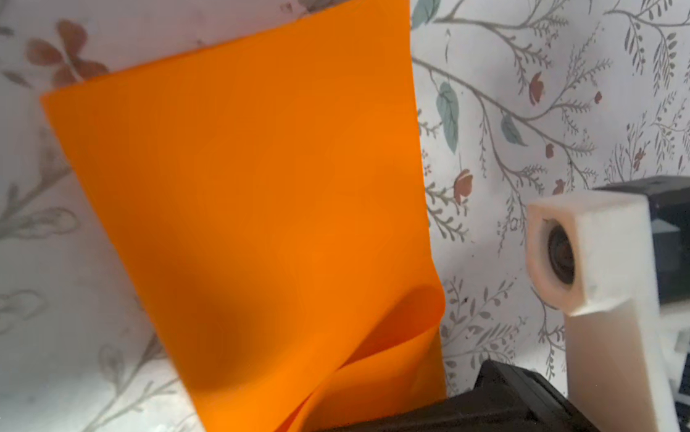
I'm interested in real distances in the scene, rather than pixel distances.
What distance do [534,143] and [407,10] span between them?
9.3 centimetres

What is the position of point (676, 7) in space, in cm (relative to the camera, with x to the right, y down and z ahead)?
(18.6, -10.8, 24.9)

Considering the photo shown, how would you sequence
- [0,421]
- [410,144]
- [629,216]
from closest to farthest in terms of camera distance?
1. [0,421]
2. [629,216]
3. [410,144]

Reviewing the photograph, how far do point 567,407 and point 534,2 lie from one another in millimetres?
143

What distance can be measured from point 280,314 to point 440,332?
8.6 centimetres

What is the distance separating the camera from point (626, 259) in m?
0.112

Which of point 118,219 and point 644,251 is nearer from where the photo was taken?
point 118,219

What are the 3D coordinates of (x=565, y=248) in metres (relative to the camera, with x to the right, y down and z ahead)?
(0.068, 0.010, 0.129)

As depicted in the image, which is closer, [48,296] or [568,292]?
[48,296]

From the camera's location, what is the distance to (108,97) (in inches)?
3.32

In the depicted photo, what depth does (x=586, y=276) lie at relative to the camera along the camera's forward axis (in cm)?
11.4

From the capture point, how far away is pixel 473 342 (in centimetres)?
19.2

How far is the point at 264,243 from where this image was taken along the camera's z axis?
110mm

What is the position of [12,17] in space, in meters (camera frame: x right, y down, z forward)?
(-0.058, -0.032, 0.075)

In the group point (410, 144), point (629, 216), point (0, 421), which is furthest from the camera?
point (410, 144)

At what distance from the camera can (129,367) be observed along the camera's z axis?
97 millimetres

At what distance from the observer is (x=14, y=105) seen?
0.252 feet

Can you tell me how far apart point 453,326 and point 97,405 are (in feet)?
0.449

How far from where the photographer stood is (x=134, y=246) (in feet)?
0.300

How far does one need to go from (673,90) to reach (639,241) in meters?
0.225

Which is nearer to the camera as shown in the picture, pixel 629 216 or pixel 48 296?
pixel 48 296

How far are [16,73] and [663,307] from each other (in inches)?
6.32

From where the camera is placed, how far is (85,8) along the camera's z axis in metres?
0.081
